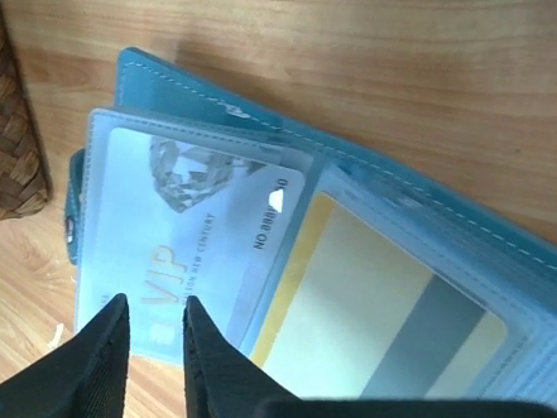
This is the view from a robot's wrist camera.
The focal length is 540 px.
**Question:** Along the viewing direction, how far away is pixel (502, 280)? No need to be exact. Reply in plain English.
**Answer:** Its depth is about 5 in.

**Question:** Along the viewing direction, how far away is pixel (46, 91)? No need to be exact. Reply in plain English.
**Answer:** Its depth is about 9 in.

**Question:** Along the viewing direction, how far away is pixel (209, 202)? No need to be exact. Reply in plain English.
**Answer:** Its depth is about 6 in.

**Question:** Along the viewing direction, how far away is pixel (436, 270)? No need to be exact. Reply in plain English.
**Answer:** Its depth is about 5 in.

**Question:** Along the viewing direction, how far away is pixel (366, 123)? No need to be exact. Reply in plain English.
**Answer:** Its depth is about 6 in.

